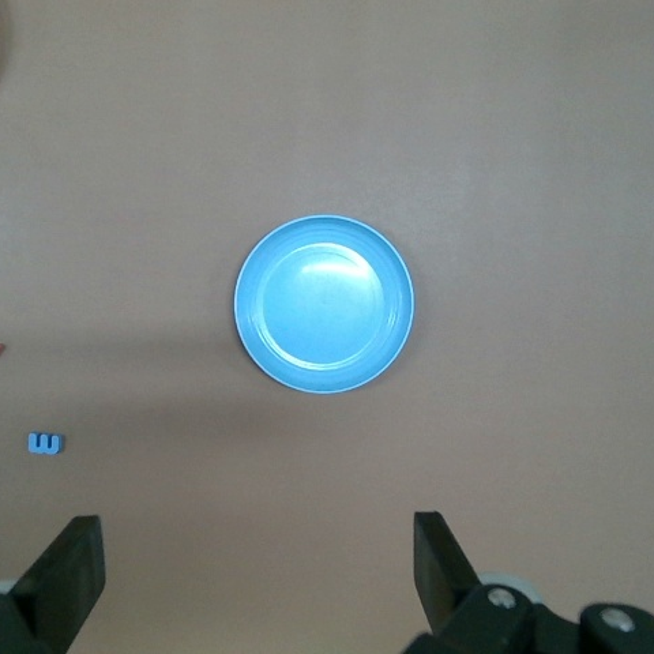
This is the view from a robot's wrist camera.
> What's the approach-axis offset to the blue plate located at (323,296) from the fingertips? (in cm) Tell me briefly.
44.0 cm in the pointing direction.
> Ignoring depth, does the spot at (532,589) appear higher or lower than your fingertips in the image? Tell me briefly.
The spot at (532,589) is lower in the image.
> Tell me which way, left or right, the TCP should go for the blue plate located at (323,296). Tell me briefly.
Right, no doubt.
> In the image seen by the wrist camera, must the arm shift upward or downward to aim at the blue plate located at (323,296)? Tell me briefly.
Up, as the camera sees it.
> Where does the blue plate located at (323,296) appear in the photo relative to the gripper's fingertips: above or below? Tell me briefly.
The blue plate located at (323,296) appears above the gripper's fingertips in the photo.
